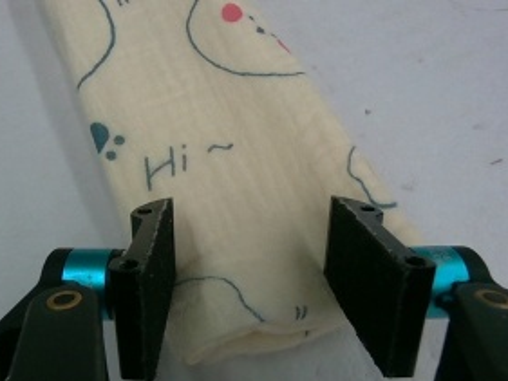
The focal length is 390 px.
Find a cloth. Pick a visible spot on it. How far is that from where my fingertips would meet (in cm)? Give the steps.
Where the fingertips would meet: pixel (242, 239), depth ~ 11.2 cm
Cloth: pixel (217, 134), depth ~ 11.8 cm
Ahead = object depth - fingertip depth = 11.8 - 11.2 = 0.6 cm
Right of the fingertips ~ -0.7 cm
Down from the fingertips ~ -3.1 cm
Straight-line distance = sqrt(ahead**2 + right**2 + down**2) = sqrt(0.6**2 + (-0.7)**2 + (-3.1)**2) = 3.2 cm
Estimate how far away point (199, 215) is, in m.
0.104
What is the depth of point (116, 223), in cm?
11.5
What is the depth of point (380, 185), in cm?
10.6
